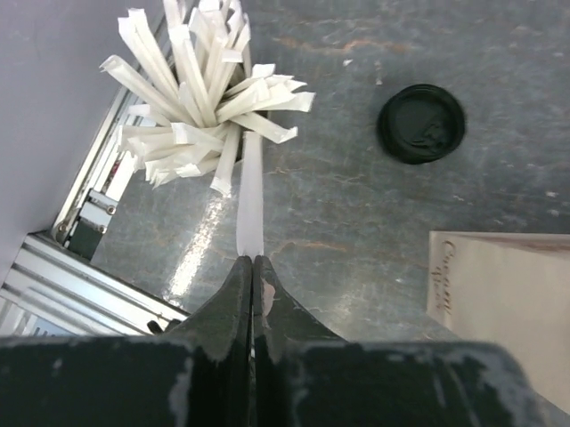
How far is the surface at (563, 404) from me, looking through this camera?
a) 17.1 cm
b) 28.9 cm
b
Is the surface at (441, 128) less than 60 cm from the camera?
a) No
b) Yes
b
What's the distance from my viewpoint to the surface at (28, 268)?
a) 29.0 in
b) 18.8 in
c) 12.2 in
b
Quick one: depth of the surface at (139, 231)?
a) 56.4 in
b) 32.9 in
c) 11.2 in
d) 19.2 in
d
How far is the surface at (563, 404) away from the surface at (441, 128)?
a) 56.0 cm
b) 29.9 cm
b
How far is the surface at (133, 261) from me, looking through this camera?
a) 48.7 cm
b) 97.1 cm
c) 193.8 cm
a
